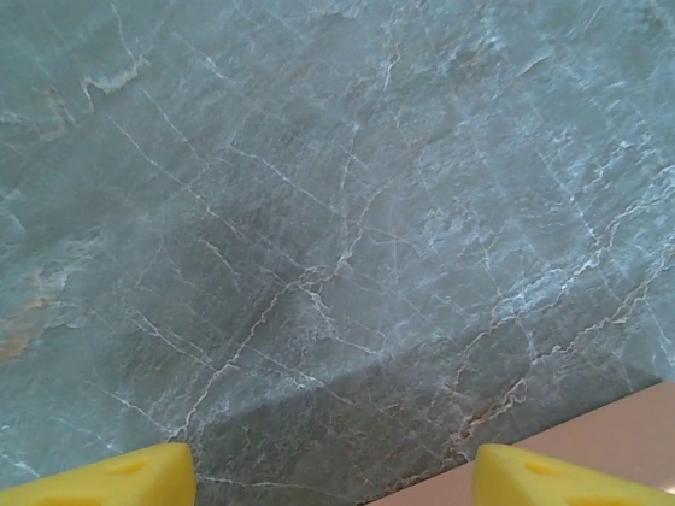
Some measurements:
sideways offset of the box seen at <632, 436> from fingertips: 3.0 inches right
